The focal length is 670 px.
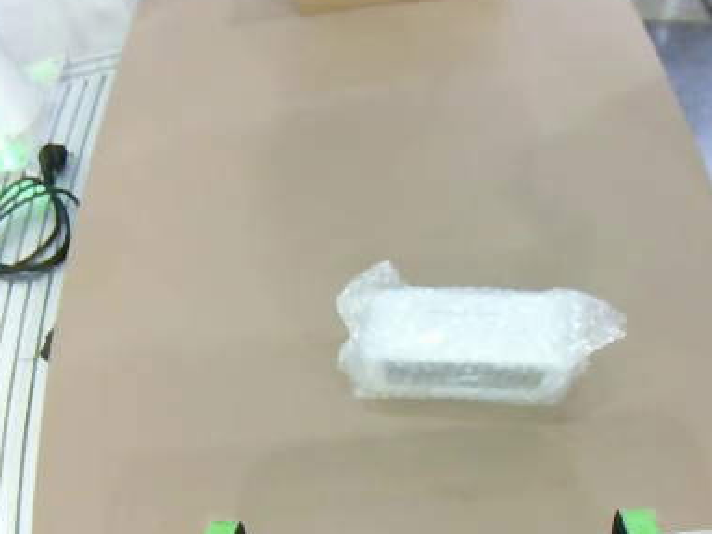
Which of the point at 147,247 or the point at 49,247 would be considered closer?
the point at 147,247

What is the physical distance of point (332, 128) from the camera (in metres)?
0.639

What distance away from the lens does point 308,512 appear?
1.469ft

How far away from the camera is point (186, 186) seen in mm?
626

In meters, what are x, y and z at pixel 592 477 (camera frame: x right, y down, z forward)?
(0.164, 0.145, 0.434)

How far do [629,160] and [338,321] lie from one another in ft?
0.995

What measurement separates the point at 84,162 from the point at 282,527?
605 mm

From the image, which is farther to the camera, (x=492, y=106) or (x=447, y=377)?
(x=492, y=106)

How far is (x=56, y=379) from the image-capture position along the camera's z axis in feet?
1.751

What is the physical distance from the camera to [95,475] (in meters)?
0.482

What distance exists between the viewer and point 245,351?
1.716 ft

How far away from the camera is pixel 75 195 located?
80.6cm

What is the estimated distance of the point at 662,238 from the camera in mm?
532

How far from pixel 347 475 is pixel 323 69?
16.59 inches

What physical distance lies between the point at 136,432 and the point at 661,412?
399 millimetres

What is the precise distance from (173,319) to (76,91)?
0.571 m

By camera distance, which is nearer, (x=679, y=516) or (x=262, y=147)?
(x=679, y=516)

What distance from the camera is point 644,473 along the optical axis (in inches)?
16.90

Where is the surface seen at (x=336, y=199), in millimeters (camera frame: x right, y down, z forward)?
(-17, -59, 593)

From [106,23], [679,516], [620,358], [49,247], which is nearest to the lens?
[679,516]

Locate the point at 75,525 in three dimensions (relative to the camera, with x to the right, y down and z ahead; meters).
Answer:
(-0.220, 0.191, 0.463)

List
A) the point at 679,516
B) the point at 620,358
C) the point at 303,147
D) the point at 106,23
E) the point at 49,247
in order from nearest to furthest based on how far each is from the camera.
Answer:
the point at 679,516 → the point at 620,358 → the point at 303,147 → the point at 49,247 → the point at 106,23

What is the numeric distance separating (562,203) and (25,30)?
1966 millimetres
